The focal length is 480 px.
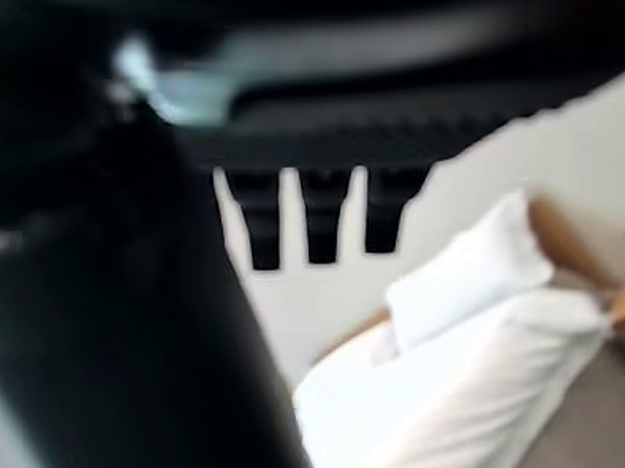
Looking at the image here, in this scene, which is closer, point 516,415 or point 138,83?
point 138,83

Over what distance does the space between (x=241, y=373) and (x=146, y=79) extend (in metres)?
0.049

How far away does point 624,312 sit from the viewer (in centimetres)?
116.8

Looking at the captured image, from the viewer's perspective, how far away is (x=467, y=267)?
1.377 meters

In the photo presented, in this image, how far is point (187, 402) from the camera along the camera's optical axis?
0.076 m

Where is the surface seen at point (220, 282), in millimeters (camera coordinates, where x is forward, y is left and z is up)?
(80, 15, -8)

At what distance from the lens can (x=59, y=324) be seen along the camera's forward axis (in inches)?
2.66

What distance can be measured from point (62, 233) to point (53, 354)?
0.059 feet

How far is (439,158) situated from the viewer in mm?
90

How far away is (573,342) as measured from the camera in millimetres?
1079

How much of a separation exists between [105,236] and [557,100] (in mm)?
68

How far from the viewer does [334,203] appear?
15.3cm

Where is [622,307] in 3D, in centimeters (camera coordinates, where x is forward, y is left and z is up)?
(119.5, -79.6, -18.9)

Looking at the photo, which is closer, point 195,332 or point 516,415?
point 195,332

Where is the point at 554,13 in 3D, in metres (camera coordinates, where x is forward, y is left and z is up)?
(0.060, -0.030, 0.027)

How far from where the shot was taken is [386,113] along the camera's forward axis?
0.234 ft

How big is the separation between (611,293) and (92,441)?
1474 mm

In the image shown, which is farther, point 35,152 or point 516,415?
point 516,415

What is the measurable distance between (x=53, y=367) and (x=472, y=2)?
0.245 feet

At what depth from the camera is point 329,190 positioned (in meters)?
0.146
